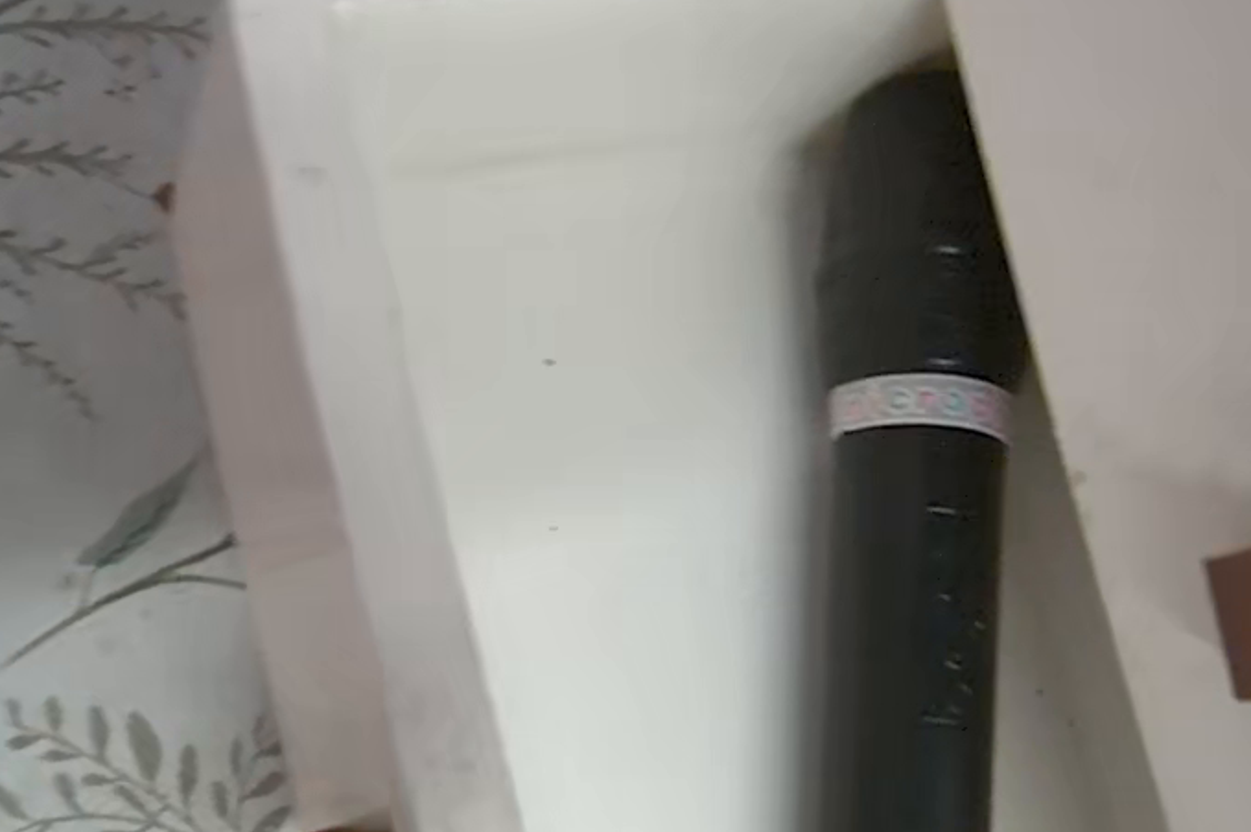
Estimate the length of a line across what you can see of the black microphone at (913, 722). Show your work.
True size ≈ 3.1 cm
Edge pixels: (824, 721), (991, 723)
Apparent size = √((991 - 824)² + (723 - 721)²) = 167 px
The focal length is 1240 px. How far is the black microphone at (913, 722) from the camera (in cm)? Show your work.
Depth = focal length · true size / apparent size = 1240 · 3.1 / 167 = 23.0 cm
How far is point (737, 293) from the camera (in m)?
0.264
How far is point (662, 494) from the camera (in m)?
0.251
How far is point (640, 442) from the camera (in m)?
0.251
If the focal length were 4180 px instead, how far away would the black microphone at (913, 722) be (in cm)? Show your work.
Depth = focal length · true size / apparent size = 4180 · 3.1 / 167 = 77.6 cm
